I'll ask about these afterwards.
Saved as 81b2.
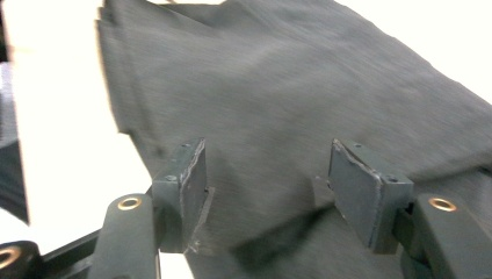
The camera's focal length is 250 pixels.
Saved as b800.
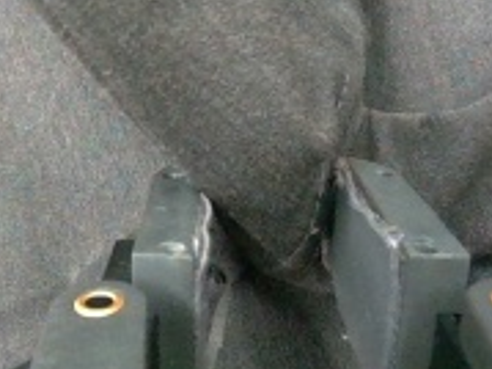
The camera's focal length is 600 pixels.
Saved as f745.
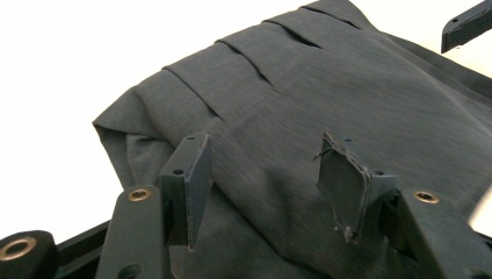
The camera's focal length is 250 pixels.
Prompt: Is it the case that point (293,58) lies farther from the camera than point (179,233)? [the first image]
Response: yes

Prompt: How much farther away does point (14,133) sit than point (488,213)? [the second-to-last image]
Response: 0.026 m

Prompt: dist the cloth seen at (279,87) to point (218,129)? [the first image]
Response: 0.063 m

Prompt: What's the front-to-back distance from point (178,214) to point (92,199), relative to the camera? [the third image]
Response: 0.073 m

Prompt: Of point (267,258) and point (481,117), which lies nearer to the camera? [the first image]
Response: point (267,258)

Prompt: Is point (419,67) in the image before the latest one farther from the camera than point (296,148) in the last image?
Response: no

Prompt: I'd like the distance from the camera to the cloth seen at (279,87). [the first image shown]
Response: 0.213 m

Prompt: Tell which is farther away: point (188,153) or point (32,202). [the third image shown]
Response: point (32,202)

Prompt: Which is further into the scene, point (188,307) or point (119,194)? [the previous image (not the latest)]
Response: point (119,194)

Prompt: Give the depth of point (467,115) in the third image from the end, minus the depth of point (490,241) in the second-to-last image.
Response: 0.086 m

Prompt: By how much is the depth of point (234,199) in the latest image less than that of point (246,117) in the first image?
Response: 0.037 m

